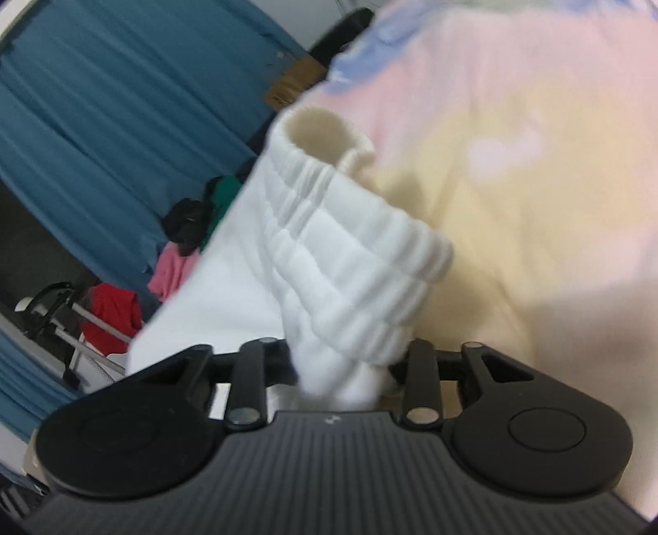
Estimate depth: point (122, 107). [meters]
Around 1.024 meters.
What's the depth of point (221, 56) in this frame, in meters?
It's roughly 1.140 meters from the lens.
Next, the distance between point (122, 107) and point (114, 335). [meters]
Best guess: 1.014 meters.
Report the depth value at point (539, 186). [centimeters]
Depth: 14.7 centimeters.
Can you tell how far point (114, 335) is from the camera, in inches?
Its depth is about 39.6 inches.
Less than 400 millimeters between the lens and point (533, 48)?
Yes
